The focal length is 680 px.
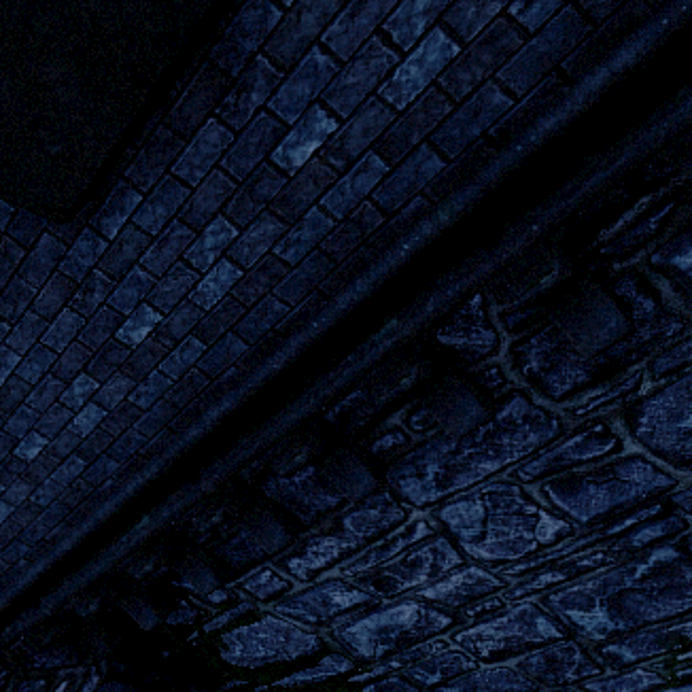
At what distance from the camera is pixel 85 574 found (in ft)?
18.6

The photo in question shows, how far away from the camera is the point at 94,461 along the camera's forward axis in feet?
15.1

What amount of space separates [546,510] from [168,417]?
2.72m

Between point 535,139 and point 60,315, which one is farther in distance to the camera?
point 60,315

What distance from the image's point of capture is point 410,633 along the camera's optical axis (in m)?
6.23

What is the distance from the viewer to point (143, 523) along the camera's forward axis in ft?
16.8

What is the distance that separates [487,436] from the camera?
4554 mm

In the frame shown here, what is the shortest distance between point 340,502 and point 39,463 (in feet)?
7.09

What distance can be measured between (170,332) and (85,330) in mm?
515

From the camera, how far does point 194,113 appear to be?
2.93 meters

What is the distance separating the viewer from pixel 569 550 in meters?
5.15

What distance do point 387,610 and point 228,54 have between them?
193 inches

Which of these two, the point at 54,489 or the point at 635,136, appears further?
the point at 54,489

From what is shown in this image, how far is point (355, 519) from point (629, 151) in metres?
3.50

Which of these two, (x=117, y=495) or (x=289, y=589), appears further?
(x=289, y=589)

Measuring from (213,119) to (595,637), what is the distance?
5197mm

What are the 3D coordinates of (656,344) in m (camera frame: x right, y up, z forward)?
(1.78, 0.01, 3.88)

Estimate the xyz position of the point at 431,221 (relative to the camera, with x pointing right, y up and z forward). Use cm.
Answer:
(38, 56, 302)

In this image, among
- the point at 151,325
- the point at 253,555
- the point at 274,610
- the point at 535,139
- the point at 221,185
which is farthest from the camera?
the point at 274,610

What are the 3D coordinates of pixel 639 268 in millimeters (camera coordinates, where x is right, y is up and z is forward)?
(1565, 418, 3600)

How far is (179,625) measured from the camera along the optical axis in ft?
22.4

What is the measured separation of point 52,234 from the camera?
11.4ft

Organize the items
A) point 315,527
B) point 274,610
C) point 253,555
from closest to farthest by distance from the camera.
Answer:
point 315,527 < point 253,555 < point 274,610
